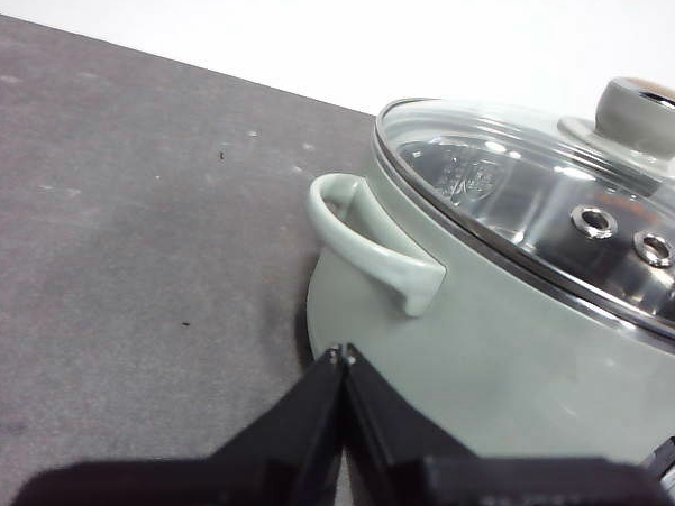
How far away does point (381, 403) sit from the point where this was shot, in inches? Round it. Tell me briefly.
Point (381, 403) appears at a camera distance of 4 in.
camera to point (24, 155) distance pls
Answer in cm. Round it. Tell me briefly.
Point (24, 155) lies at roughly 39 cm from the camera.
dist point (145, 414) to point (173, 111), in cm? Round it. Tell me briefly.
In the real scene, point (145, 414) and point (173, 111) are separated by 40 cm, point to point.
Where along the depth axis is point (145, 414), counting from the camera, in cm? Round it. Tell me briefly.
Looking through the camera, point (145, 414) is about 24 cm away.
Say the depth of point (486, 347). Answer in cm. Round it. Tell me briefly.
Point (486, 347) appears at a camera distance of 18 cm.
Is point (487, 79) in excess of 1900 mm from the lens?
nope
